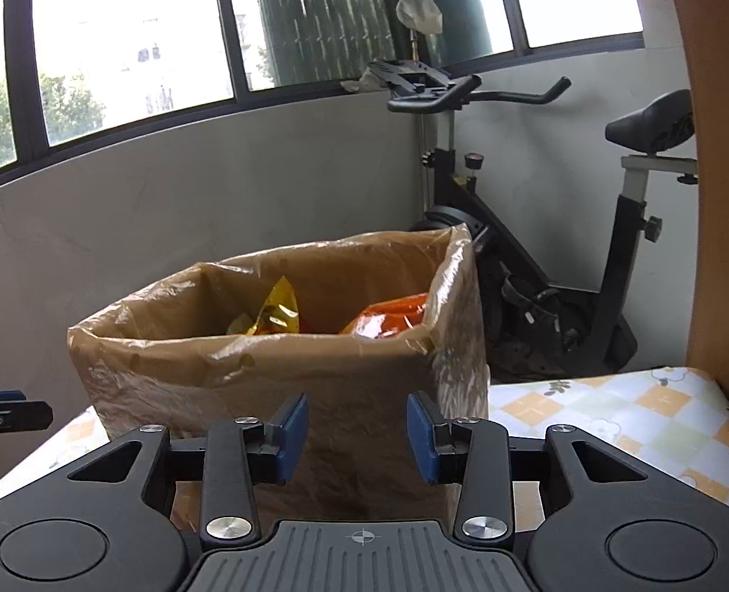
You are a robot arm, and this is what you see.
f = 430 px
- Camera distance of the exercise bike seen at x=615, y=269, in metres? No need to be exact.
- Around 0.84 metres.
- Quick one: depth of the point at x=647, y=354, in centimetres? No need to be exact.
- That's 107 centimetres.
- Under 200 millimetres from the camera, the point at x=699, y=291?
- no
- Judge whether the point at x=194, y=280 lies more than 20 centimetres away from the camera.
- yes
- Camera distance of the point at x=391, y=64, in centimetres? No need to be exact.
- I'd estimate 119 centimetres.
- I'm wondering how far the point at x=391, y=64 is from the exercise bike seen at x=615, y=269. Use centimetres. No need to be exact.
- About 87 centimetres apart.
